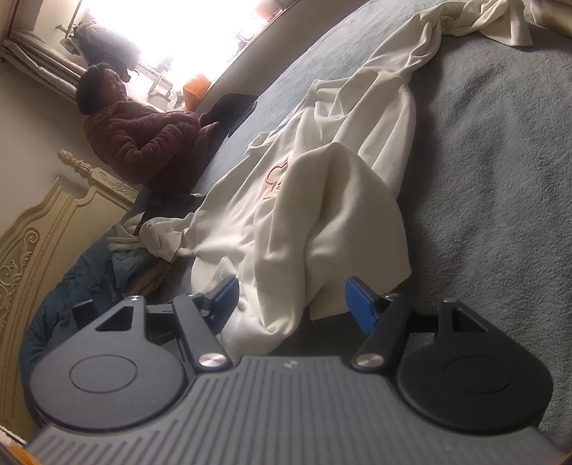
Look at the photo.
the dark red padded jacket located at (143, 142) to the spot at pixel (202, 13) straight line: 167.4 cm
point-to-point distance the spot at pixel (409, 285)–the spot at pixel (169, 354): 17.2 cm
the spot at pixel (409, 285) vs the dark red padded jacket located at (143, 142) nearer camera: The spot at pixel (409, 285)
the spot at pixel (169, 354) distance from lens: 5.7 cm
